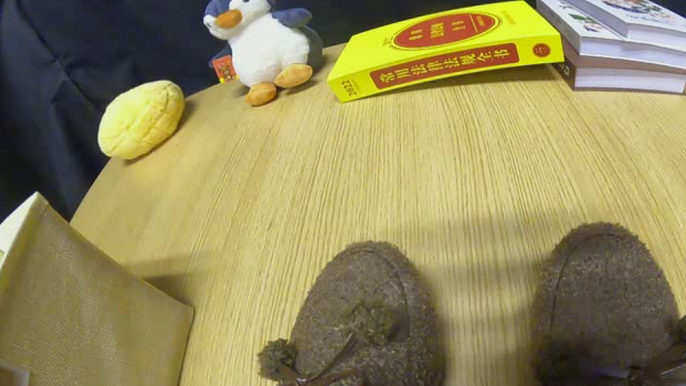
The depth of the spot at x=528, y=215 is 22.7 cm.
Seen from the camera, the wooden table near x=494, y=175 lies at a depth of 26.3 cm.
Comparing the yellow book near x=444, y=48 with the yellow bun-shaped toy near x=140, y=120, the object at greater depth is the yellow bun-shaped toy.
Weighing the plush penguin near x=262, y=44 against the spot at x=228, y=360 for camera distance, the nearer is the spot at x=228, y=360.
Relative to the camera, the spot at x=477, y=260 sits at a depth of 21.8 cm.
Seen from the camera, the spot at x=668, y=101 lies at a depth of 25.7 cm.
From the viewpoint of this photo, the spot at x=136, y=269 is 36.0 cm away.
From the lens, the spot at x=232, y=90 is about 60.9 cm away.
